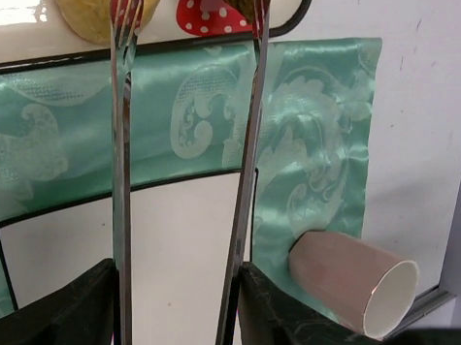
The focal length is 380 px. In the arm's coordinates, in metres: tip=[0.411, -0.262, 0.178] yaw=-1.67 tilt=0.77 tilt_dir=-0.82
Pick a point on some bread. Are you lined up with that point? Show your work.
Bread: pixel (84, 9)
Spot straight below the gripper: (68, 190)
Offset right in the image ≈ 0.011 m
Offset up in the image ≈ 0.112 m
Image right, in the arm's axes = (cos(yaw), sin(yaw)) = (cos(-1.67), sin(-1.67)) = (-0.099, -0.995)
Image up, in the arm's axes = (-sin(yaw), cos(yaw)) = (0.995, -0.099)
Move = offset right × image right + offset up × image up = 0.011 × (-0.099, -0.995) + 0.112 × (0.995, -0.099) = (0.110, -0.022) m
Target = tip + move = (0.411, -0.262) + (0.110, -0.022) = (0.521, -0.284) m
Distance to move = √(0.110² + (-0.022)²) = 0.112 m
Lined up (within 0.02 m)? 0.112 ≥ 0.02, so no
